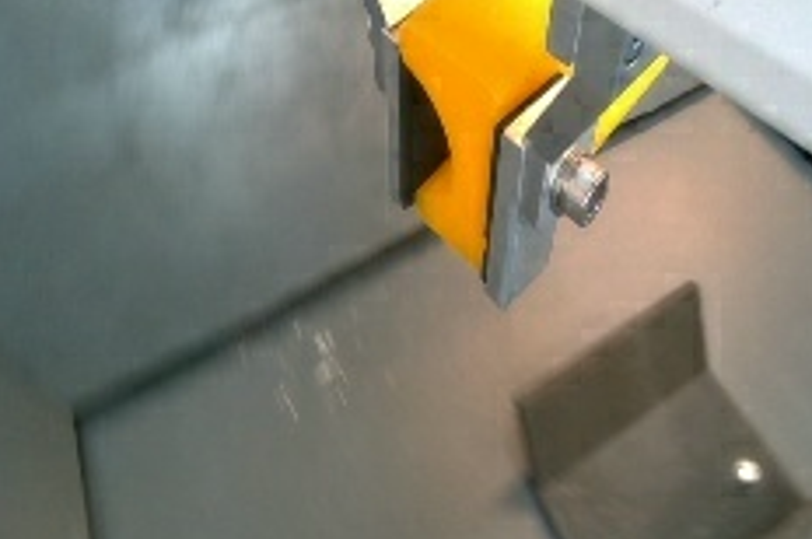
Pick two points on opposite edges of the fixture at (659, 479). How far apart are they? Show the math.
Real span ≈ 12.2 cm
Edge pixels: (551, 534), (755, 432)
Span in pixels = sqrt((755 - 551)^2 + (534 - 432)^2) = 228 px
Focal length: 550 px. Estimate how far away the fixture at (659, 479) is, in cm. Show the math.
Distance from the camera = focal length * real span / span in pixels = 550 * 12.2 / 228 = 29.4 cm
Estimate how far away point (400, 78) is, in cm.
12.6
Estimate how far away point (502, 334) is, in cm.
32.9
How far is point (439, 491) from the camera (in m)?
0.28
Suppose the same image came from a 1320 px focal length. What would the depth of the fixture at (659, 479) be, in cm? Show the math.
Distance from the camera = focal length * real span / span in pixels = 1320 * 12.2 / 228 = 70.6 cm
